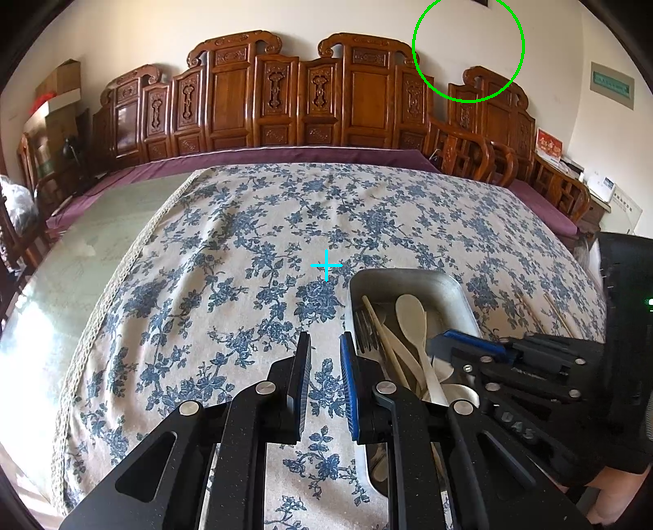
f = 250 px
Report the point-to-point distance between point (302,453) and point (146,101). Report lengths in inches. 67.6 in.
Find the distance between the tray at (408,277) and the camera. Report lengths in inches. 10.2 in.
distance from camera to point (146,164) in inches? 41.3 in.
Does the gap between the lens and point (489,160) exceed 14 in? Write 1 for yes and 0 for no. 1
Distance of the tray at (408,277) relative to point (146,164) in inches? 59.4 in.
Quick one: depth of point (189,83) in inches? 35.1 in.
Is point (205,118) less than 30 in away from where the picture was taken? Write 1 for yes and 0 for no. 0
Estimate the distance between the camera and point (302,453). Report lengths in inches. 6.7 in.
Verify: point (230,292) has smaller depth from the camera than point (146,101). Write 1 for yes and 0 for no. 1
